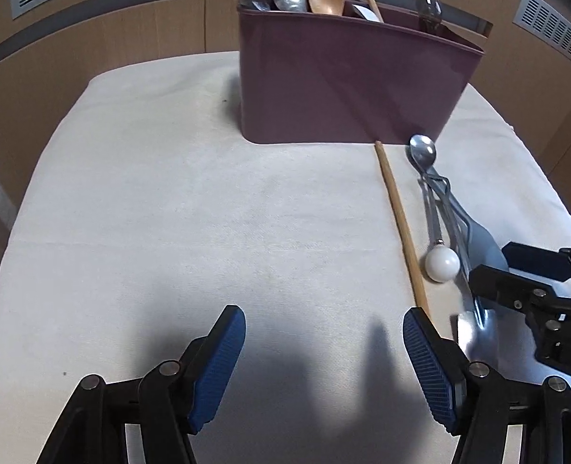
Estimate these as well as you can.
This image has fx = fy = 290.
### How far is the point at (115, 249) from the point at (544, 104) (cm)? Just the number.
81.1

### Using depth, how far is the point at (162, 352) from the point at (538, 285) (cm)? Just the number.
19.2

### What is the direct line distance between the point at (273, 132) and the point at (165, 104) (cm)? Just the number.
12.6

